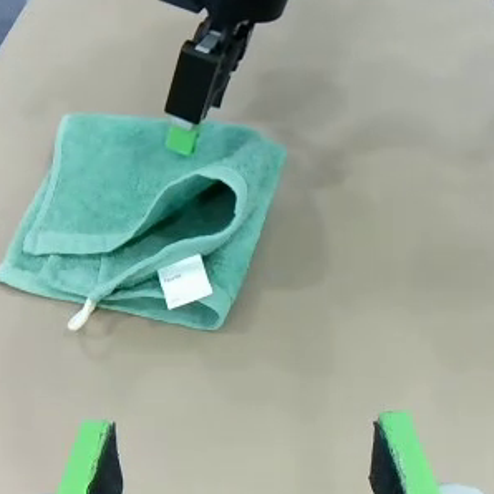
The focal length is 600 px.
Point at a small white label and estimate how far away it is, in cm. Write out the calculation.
Pixel: (186, 285)
Edges: (163, 289), (205, 274)
Apparent size = √((205 - 163)² + (289 - 274)²) = 45 px
Actual size ≈ 3.2 cm
Distance = focal length × actual size / apparent size = 600 × 3.2 / 45 = 42.7 cm
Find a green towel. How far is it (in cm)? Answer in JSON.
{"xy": [123, 208], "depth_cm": 48.0}
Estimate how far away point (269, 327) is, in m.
0.426
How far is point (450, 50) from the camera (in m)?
0.619
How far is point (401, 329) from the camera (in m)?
0.427
